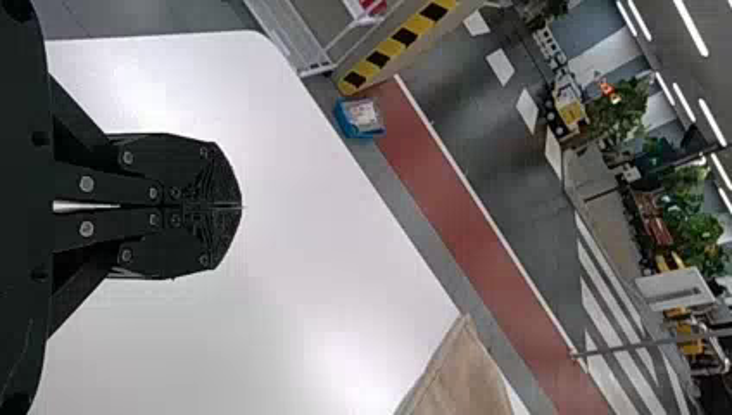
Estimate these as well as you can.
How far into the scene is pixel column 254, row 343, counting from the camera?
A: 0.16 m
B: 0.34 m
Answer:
B
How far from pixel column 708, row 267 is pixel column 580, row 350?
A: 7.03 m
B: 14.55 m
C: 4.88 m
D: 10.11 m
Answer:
A
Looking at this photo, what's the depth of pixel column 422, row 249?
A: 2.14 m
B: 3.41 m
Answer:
A
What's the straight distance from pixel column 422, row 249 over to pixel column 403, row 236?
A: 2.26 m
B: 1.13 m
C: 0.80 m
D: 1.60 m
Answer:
D
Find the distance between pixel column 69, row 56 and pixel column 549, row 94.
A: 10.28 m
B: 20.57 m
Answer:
A
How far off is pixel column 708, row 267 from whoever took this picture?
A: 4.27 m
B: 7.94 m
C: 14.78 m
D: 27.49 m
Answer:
B
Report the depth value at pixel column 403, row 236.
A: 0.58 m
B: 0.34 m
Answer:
A
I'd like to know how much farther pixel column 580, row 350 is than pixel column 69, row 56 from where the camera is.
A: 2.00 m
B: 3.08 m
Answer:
B
